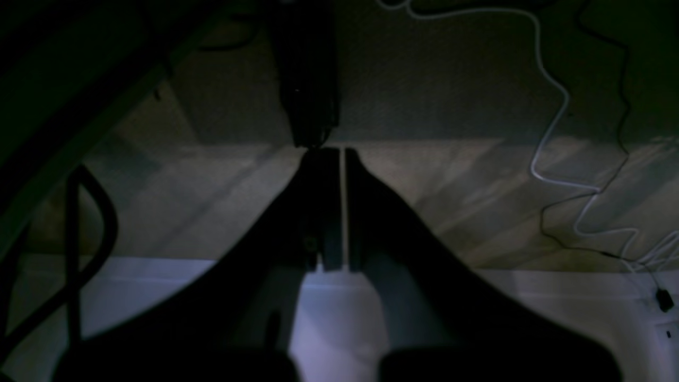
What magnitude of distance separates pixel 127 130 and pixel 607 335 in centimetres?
161.1

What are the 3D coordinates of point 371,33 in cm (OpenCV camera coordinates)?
(5.3, -27.6, 50.6)

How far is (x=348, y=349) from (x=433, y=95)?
36.09 inches

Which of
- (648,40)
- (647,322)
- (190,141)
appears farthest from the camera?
(647,322)

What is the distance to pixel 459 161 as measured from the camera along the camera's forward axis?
2.345 ft

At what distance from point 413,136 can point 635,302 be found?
1116 mm

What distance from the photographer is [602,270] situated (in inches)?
42.05

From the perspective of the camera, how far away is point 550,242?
3.119ft

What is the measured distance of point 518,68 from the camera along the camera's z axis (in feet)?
1.776

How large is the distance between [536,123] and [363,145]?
0.378m

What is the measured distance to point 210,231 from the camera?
3.260 ft

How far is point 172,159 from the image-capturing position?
755mm

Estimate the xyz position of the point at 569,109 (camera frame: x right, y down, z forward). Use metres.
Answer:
(0.474, -0.170, 0.596)

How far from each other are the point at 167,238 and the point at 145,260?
23.8 centimetres

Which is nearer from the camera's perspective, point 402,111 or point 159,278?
point 402,111

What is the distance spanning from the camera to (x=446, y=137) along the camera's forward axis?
665mm

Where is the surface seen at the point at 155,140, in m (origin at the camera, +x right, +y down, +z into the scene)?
(-0.453, -0.124, 0.710)

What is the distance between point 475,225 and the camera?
2.956ft

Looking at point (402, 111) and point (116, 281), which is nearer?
point (402, 111)

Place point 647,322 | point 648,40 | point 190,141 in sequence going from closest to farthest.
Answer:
point 648,40 < point 190,141 < point 647,322

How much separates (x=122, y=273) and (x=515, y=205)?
1445 millimetres

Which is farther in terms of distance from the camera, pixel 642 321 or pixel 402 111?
pixel 642 321

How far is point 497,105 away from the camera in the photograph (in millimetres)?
600
